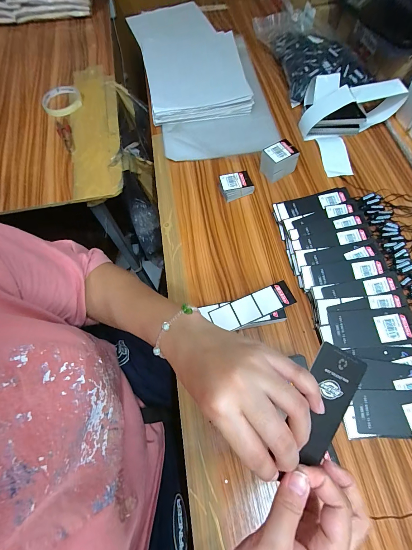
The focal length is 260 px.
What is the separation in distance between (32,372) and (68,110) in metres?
0.60

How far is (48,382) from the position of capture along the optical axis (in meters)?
0.22

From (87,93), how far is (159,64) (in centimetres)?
19.8

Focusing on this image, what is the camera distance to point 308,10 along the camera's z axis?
0.63m

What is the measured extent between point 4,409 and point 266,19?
0.89 metres

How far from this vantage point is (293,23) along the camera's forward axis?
2.117ft

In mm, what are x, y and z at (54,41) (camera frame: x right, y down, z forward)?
(-449, -693, 777)

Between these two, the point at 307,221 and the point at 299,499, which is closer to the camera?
the point at 299,499

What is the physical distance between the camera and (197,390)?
0.593ft

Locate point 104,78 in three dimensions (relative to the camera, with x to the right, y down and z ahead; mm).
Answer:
(-247, -475, 635)

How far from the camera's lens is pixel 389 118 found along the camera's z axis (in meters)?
0.52

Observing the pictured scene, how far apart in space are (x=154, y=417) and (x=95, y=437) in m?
0.17

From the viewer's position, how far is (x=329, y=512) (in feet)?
0.58

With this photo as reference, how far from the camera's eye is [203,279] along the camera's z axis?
41.2 centimetres

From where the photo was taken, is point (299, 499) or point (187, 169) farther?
point (187, 169)

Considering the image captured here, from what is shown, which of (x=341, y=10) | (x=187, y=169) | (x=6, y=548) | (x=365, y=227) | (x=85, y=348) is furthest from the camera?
(x=341, y=10)

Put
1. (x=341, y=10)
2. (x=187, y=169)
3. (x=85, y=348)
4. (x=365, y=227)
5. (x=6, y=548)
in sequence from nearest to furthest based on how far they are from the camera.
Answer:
(x=6, y=548) → (x=85, y=348) → (x=365, y=227) → (x=187, y=169) → (x=341, y=10)

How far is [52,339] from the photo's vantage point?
0.771 ft

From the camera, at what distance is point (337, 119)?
509mm

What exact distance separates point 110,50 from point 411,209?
82.3 centimetres

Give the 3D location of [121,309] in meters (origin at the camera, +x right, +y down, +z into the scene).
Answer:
(-0.093, 0.037, 0.286)

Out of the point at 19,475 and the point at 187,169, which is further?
the point at 187,169

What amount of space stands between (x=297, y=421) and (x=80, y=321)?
27.1 cm
